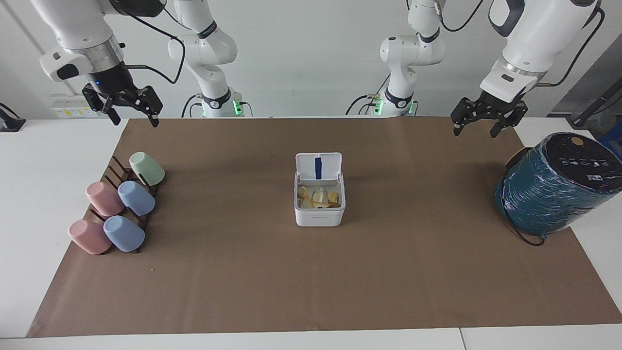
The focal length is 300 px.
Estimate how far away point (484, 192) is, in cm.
104.3
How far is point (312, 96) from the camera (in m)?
1.955
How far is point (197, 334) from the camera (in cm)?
77.3
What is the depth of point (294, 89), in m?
1.915
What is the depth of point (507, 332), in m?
0.789
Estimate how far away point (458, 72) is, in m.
1.853
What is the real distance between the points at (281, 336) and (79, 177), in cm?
88.3
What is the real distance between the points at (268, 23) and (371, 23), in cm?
54.1
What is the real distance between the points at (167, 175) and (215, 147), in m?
0.197
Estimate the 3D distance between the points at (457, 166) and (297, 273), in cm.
70.7
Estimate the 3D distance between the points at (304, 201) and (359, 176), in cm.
23.7
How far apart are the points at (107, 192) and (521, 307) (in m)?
1.232
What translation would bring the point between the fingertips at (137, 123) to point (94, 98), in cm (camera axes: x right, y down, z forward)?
-5.4, -4.3, -6.6
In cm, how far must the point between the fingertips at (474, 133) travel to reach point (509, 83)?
21.0
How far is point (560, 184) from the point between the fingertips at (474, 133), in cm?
28.4
